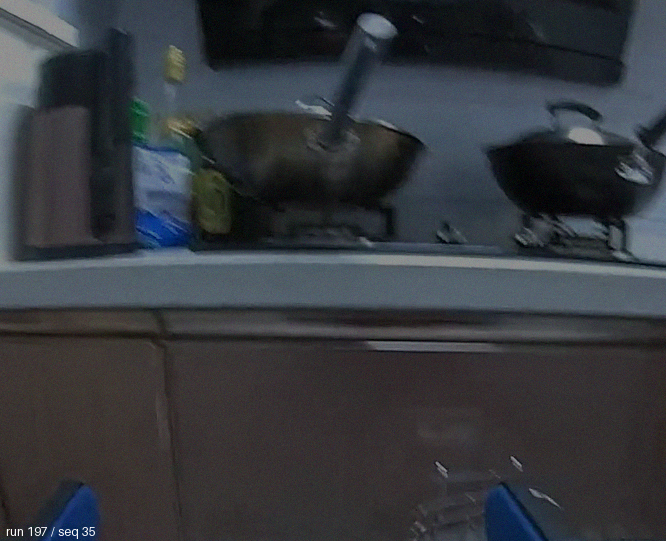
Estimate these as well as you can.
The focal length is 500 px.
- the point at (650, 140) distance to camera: 55.8 cm
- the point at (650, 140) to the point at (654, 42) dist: 68.7 cm
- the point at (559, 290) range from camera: 44.9 cm
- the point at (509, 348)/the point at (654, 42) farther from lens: the point at (654, 42)
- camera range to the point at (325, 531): 48.8 cm
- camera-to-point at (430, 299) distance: 45.3 cm
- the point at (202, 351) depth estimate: 46.9 cm
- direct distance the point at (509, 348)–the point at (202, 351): 29.9 cm
